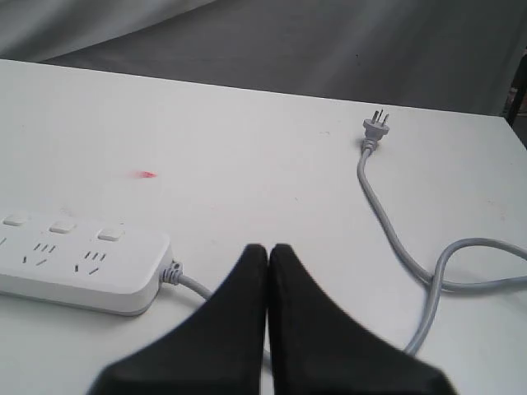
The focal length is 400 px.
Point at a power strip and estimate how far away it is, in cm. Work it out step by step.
Pixel: (86, 263)
Edges: (75, 305), (88, 220)
Size in the image = sqrt((88 - 75)^2 + (305 - 220)^2) = 86 px
Real size ≈ 6.9 cm
Distance from the camera = focal length * real size / size in the image = 400 * 6.9 / 86 = 32.1 cm
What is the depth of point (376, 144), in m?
0.530
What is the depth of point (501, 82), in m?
1.143
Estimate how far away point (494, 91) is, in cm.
115.9
